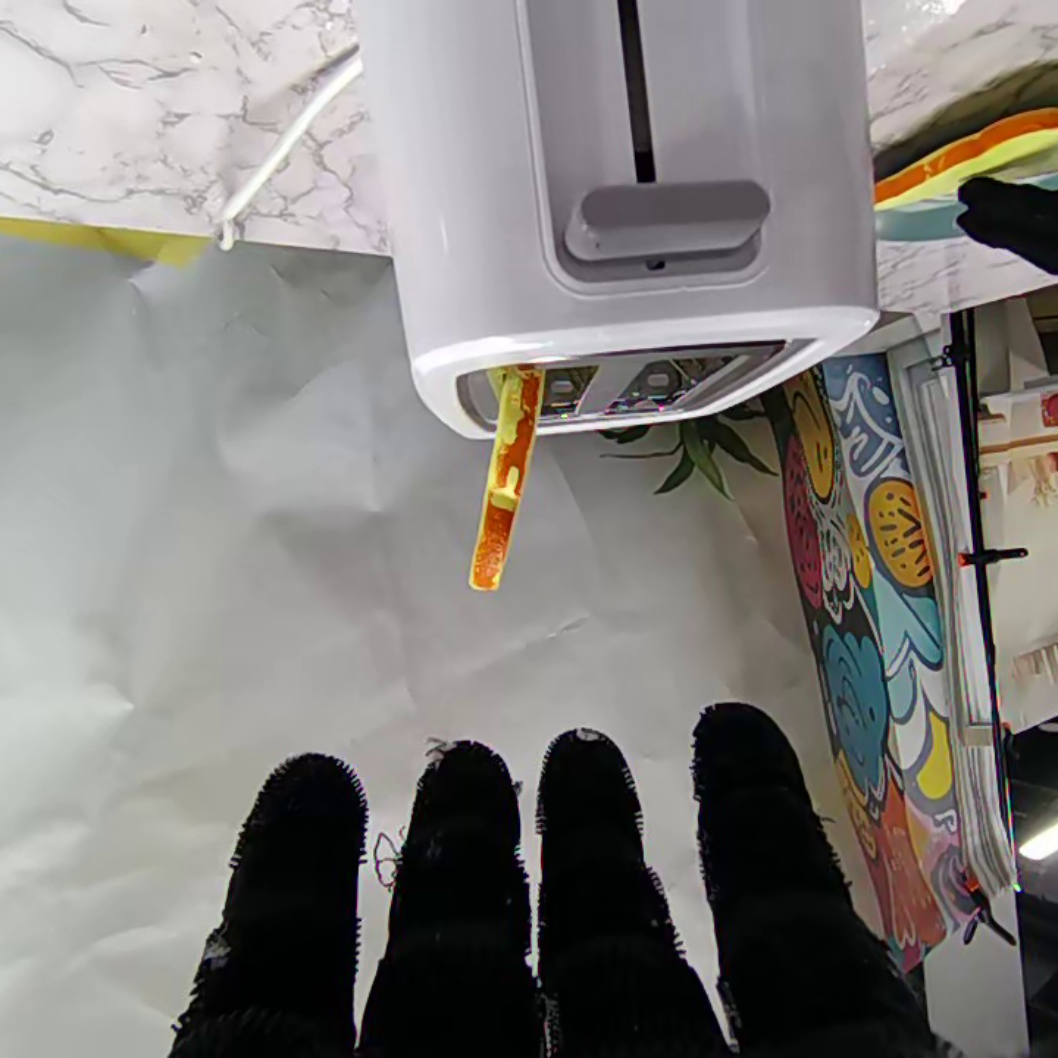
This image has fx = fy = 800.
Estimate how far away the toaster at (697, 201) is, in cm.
20.4
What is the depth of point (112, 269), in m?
0.730
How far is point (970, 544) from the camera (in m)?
1.392
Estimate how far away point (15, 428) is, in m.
0.667
